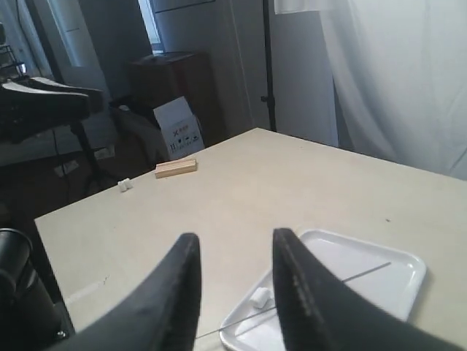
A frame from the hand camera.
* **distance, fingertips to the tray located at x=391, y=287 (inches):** 17.3
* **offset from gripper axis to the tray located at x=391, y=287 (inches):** 8.4 right / 9.9 down
